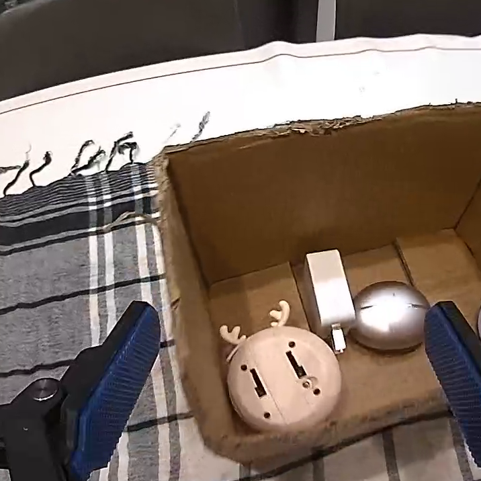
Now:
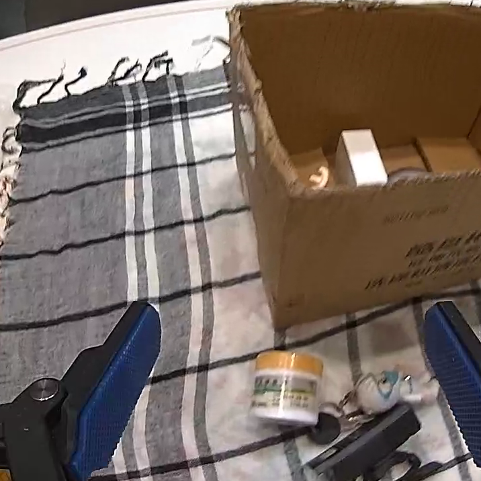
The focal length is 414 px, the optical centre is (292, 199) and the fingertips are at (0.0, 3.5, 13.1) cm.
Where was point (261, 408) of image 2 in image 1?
out of view
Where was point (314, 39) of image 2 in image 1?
[263, 169]
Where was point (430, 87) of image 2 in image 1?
[409, 193]
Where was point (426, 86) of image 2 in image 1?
[405, 193]
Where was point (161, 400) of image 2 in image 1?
out of view
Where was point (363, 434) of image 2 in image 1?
out of view
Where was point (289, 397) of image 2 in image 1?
out of view
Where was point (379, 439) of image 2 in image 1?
out of view
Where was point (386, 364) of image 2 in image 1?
out of view
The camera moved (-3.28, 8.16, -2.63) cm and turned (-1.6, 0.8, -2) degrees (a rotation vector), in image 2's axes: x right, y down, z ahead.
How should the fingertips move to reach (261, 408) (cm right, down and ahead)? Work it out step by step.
In image 1: out of view, so can't triangulate
Depth ≈ 20.5 cm
Right of the camera ≈ -1.7 cm
Down from the camera ≈ 11.4 cm
Offset = (right, down, depth) − fingertips = (-1.7, 11.4, 20.5) − (0.0, 3.5, 13.1) = (-1.7, 7.9, 7.4) cm
Would the fingertips close on that exact spot? no
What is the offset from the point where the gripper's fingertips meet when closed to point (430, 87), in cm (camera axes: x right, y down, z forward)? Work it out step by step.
In image 1: (409, 193)
Lens distortion: too large to triangulate
Depth ≈ 31.4 cm
Right of the camera ≈ 11.2 cm
Down from the camera ≈ -9.0 cm
Offset = (right, down, depth) − fingertips = (11.2, -9.0, 31.4) − (0.0, 3.5, 13.1) = (11.2, -12.5, 18.3) cm
Would the fingertips close on that exact spot? no
